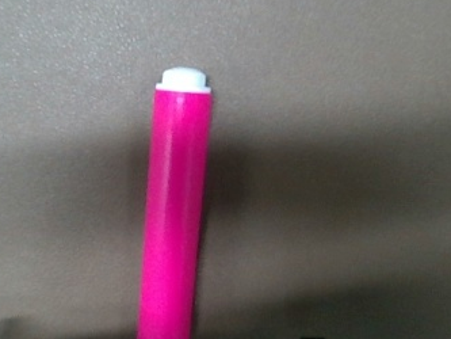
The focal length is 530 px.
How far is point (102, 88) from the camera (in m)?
0.15
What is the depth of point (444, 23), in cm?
14.2
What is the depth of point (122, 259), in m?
0.15
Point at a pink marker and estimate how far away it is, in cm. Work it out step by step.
Pixel: (182, 98)
Endpoints: (142, 267), (196, 272)
Size in the image = sqrt((196 - 142)^2 + (272 - 267)^2) = 54 px
Actual size ≈ 1.5 cm
Depth = focal length * actual size / size in the image = 530 * 1.5 / 54 = 14.7 cm
